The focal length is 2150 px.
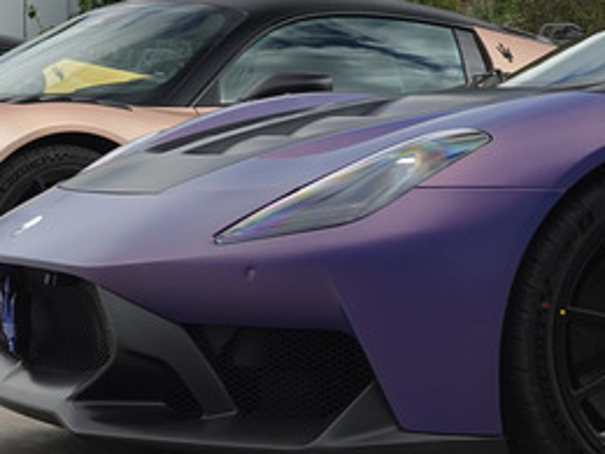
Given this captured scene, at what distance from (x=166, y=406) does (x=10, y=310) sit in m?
0.60

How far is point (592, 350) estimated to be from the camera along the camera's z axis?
13.9 feet

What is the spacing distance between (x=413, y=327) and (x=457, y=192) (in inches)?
10.9

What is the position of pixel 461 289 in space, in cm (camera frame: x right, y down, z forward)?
(30, 12, 413)

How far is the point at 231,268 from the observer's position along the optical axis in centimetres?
417

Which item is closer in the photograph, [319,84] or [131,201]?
[131,201]

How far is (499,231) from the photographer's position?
4143 millimetres

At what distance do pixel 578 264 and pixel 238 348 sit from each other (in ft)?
2.24

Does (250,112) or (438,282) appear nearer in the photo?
(438,282)

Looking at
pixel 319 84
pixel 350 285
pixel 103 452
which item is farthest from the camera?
pixel 319 84

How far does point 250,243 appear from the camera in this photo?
4192 millimetres

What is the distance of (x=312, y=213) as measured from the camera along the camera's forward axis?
4223 millimetres

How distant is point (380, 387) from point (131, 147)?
125 cm

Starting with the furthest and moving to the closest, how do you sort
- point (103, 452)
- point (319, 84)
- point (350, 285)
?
point (319, 84), point (103, 452), point (350, 285)

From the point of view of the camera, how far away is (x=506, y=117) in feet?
14.2

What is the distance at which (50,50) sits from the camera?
25.4 feet

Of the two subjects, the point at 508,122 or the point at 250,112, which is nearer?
the point at 508,122

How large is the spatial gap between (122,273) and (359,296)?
0.51m

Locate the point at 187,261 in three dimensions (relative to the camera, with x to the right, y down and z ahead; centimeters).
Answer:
(-23, 7, 422)

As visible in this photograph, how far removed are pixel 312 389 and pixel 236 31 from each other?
3.36m

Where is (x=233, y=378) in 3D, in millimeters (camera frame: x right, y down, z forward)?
(-136, 298, 4254)

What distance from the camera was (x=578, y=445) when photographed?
4196mm

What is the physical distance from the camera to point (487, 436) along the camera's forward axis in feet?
13.7
